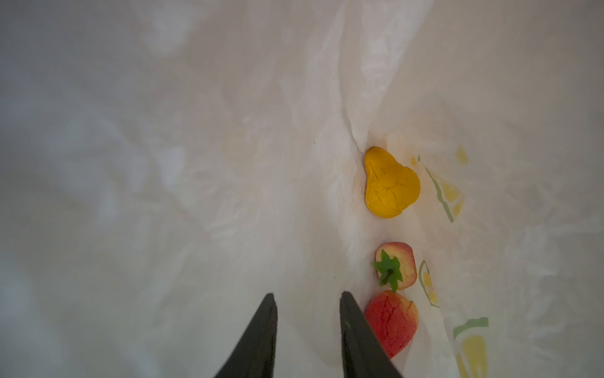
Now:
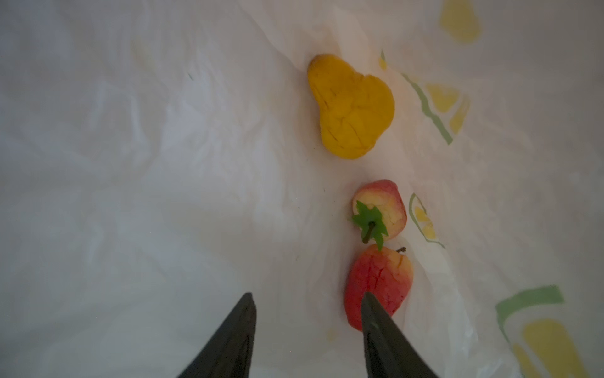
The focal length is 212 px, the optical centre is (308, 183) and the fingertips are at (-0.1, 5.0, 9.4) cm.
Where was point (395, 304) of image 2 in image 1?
[402, 341]
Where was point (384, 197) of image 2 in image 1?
[403, 253]
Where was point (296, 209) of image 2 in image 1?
[340, 242]
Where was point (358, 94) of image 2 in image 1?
[400, 176]
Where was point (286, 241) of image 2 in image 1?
[329, 262]
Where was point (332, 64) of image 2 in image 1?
[384, 154]
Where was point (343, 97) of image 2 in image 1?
[390, 175]
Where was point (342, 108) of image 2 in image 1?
[389, 181]
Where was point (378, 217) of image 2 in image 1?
[397, 266]
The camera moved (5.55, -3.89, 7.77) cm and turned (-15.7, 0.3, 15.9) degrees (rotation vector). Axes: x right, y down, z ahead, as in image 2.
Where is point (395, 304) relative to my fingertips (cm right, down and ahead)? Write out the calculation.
Same point in image 1: (402, 341)
Lens distortion: small
With the camera's turn undone = (402, 341) rotated by (15.7, -0.3, -15.9) degrees = (416, 239)
Parallax in y = 239 − 304 = -65 px
Pixels from centre = 239 − 183 = 56 px
Depth = (focal length × move down − pixels from centre × move ahead) ÷ parallax = (212 × (-3.89) − 56 × 7.77) ÷ (-65) = (-824.68 − 435.12) ÷ (-65) = -1259.8 ÷ (-65) = 19.4 cm
Right of the camera ≈ 8.0 cm
Down from the camera ≈ 10.4 cm
Offset = (right, down, depth) − fingertips = (8.0, 10.4, 19.4) − (-0.1, 5.0, 9.4) = (8.1, 5.4, 10.0) cm
Would the fingertips close on that exact spot? no
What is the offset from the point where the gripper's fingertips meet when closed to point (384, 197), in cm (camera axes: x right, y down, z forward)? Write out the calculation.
Same point in image 1: (403, 253)
Lens distortion: small, but non-square pixels can throw off triangulation
Depth ≈ 19.6 cm
Right of the camera = (x − centre x) × depth ÷ focal length = (384 − 308) × 19.6 ÷ 212 = 7.0 cm
Down from the camera = (y − centre y) × depth ÷ focal length = (197 − 183) × 19.6 ÷ 212 = 1.3 cm
Offset = (right, down, depth) − fingertips = (7.0, 1.3, 19.6) − (-0.1, 5.0, 9.4) = (7.1, -3.7, 10.2) cm
Would the fingertips close on that exact spot? no
